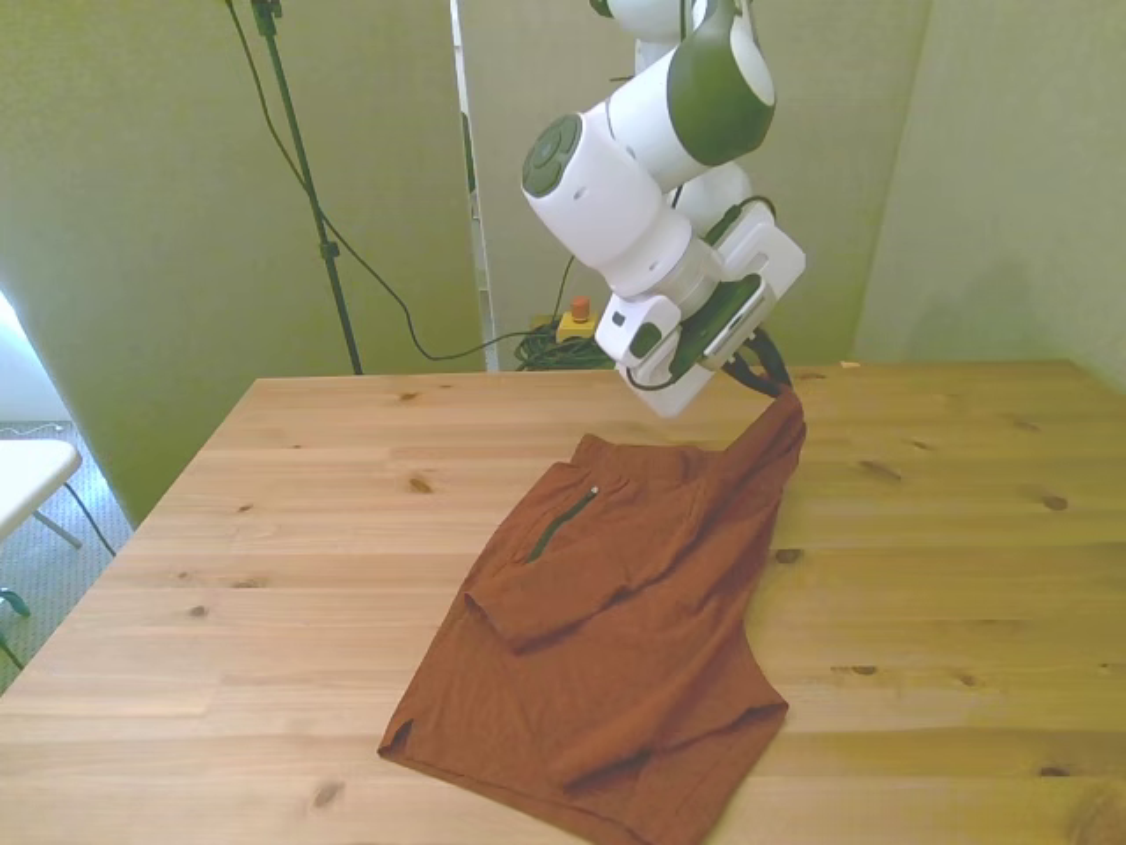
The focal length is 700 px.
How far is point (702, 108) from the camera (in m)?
0.513
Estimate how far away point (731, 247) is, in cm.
60.6
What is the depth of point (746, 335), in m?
0.653
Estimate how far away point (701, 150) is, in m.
0.543
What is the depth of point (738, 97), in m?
0.512
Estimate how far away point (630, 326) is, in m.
0.596
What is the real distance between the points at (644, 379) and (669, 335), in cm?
4.5
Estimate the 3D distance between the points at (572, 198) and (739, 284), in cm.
18.8
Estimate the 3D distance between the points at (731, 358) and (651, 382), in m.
0.087
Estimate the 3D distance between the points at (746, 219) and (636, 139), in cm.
12.5
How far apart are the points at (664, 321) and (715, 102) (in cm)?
17.0
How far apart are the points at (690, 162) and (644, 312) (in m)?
0.123
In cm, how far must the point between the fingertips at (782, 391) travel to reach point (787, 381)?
2.0
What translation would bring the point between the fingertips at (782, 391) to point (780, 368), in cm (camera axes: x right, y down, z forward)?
-1.0, -2.1, -2.7
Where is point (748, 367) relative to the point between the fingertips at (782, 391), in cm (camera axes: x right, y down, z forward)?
-4.5, -2.2, -4.0
